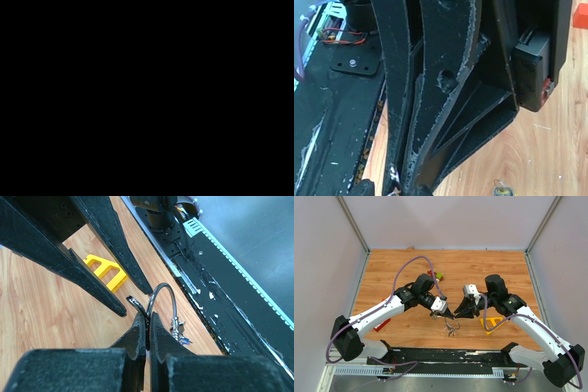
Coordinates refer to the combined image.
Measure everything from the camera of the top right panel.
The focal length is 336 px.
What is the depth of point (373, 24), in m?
0.488
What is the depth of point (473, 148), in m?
0.175
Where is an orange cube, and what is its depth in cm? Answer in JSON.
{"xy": [585, 14], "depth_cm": 49.3}
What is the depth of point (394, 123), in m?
0.151
